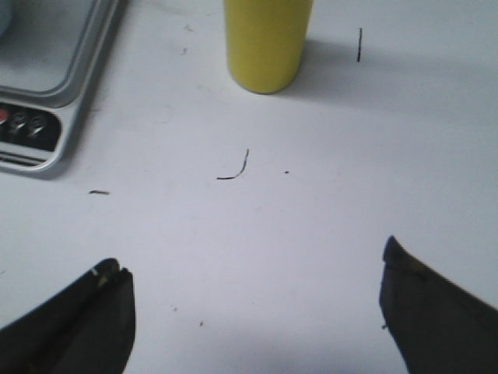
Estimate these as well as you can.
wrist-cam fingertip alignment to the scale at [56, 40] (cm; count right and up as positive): [-15.3, 6.5]
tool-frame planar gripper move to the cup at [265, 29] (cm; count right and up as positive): [0.8, 7.4]
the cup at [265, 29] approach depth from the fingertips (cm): 18.0
